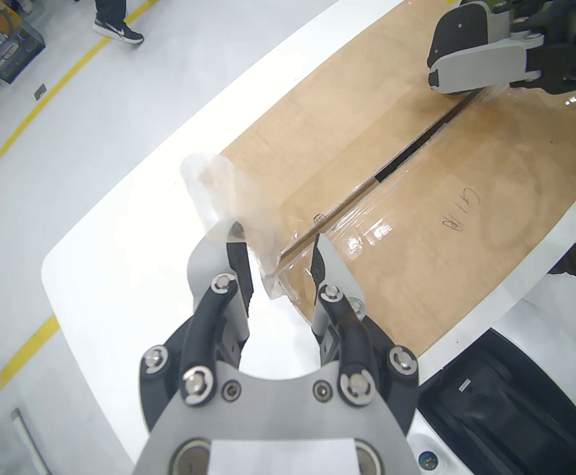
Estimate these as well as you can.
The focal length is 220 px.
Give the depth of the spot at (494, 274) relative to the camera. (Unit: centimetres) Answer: around 15.7 cm
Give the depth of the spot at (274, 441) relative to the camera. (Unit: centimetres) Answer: around 4.7 cm
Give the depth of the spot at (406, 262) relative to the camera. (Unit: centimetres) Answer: around 17.1 cm
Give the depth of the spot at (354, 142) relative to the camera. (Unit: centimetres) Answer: around 19.0 cm
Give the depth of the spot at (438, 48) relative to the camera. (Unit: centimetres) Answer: around 13.5 cm
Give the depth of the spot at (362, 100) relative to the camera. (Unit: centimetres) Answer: around 19.3 cm
